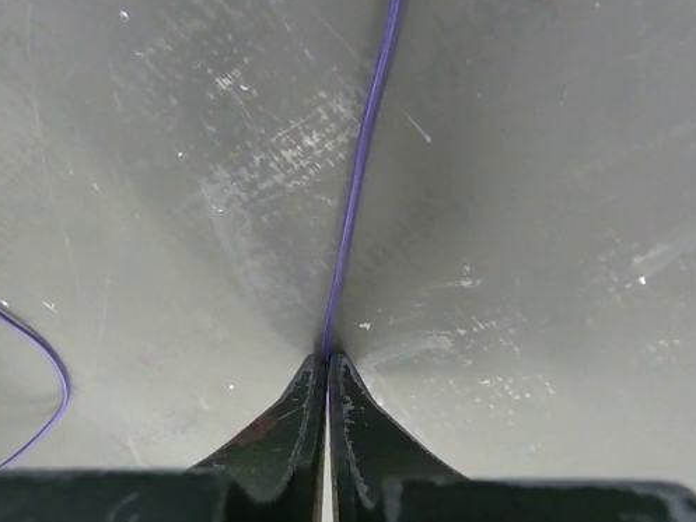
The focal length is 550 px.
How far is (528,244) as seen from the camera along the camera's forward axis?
0.366 ft

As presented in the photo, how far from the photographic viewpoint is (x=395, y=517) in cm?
3.2

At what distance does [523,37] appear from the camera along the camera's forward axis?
8.7cm

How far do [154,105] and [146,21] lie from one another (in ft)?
0.053

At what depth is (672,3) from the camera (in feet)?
0.263

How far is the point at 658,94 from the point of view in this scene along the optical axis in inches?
3.47

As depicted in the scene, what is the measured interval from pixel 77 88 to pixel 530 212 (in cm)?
9.3

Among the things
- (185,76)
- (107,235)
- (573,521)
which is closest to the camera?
(573,521)

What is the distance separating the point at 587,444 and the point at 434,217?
0.277 feet

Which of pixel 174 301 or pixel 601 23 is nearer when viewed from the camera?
pixel 601 23

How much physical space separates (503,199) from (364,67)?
0.036m

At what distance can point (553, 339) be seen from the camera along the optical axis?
126 mm

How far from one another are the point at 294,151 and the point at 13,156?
69mm

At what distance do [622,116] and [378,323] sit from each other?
0.070 metres

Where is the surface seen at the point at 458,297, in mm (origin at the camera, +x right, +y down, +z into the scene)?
(25, 8, 125)

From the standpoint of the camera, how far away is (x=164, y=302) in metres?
0.149

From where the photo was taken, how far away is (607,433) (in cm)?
14.4

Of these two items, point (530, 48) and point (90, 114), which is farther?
point (90, 114)

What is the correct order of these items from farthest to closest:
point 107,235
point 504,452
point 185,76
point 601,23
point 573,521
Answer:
1. point 504,452
2. point 107,235
3. point 185,76
4. point 601,23
5. point 573,521

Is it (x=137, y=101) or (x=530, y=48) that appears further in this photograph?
(x=137, y=101)

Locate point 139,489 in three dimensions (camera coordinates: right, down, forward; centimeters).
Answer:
(-1.3, 1.4, 3.3)

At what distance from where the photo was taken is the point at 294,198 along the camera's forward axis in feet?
0.383

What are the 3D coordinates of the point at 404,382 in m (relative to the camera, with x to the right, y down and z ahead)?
(0.015, 0.033, 0.149)
